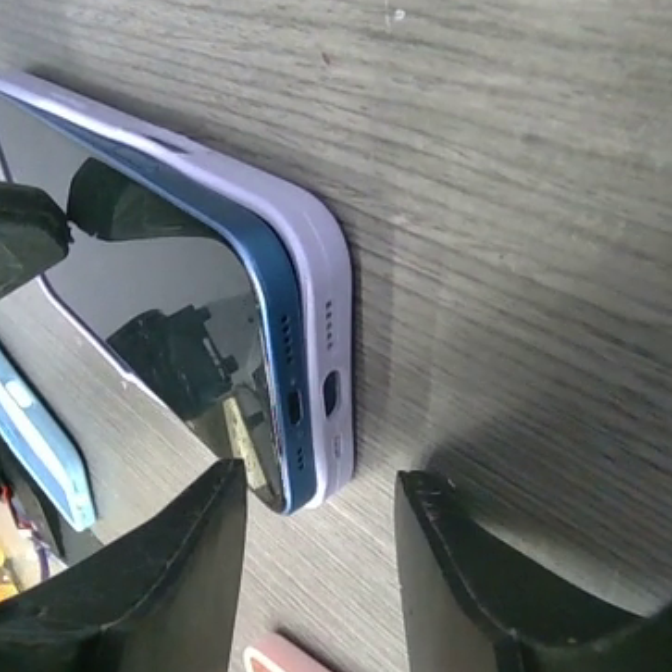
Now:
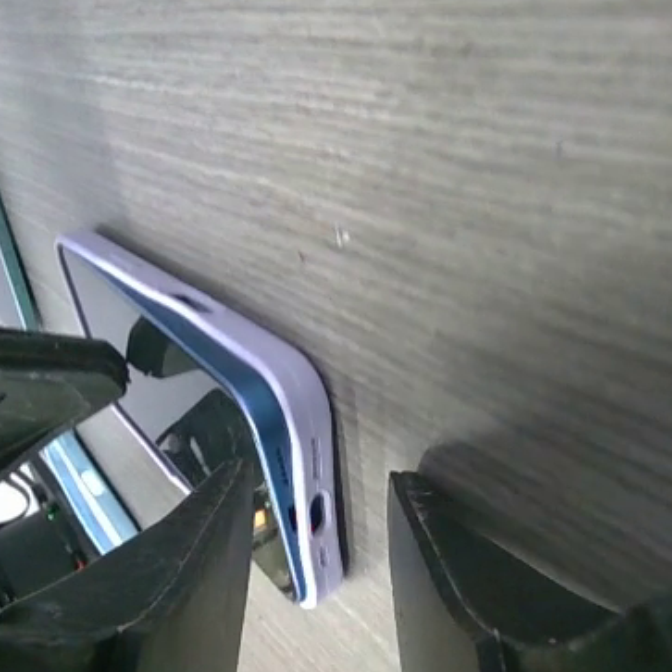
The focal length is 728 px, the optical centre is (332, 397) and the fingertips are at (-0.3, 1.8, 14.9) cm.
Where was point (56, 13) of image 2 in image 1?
out of view
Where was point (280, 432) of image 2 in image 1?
[292, 290]
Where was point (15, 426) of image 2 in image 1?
out of view
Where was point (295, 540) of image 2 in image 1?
[295, 432]
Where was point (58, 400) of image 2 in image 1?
out of view
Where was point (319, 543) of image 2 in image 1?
[334, 428]
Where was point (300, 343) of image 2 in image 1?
[313, 182]
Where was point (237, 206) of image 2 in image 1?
[234, 1]
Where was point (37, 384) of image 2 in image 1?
out of view
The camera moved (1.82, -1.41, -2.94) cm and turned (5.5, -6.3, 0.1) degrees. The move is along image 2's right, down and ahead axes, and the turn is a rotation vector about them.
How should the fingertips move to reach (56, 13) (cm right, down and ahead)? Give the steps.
In image 1: out of view, so can't triangulate
Estimated depth ≈ 20.4 cm
Right of the camera ≈ -7.8 cm
Down from the camera ≈ -10.9 cm
From the fingertips = (right, down, depth) - fingertips = (-7.8, -10.9, 20.4) - (-0.3, 1.8, 14.9) = (-7.5, -12.7, 5.5) cm
Is that point where the fingertips would close? no
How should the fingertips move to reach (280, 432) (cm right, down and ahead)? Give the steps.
In image 1: (292, 290)
Lens distortion: small
Without the rotation = (292, 290) rotated by (-5.5, 6.3, -0.1) degrees = (372, 361)
Shift in x = 372 - 280 = 92 px
Pixels from centre = 372 - 332 = 40 px
Depth = (focal length * move right - pixels from centre * move ahead) / shift = (728 * 1.82 - 40 * (-2.94)) / 92 = (1324.96 - (-117.6)) / 92 = 1442.56 / 92 = 15.7 cm
Right of the camera = (x - centre x) * depth / focal length = (280 - 332) * 15.7 / 728 = -1.1 cm
Down from the camera = (y - centre y) * depth / focal length = (432 - 397) * 15.7 / 728 = 0.8 cm
From the fingertips = (right, down, depth) - fingertips = (-1.1, 0.8, 15.7) - (-0.3, 1.8, 14.9) = (-0.8, -1.0, 0.8) cm
Is that point where the fingertips would close? maybe
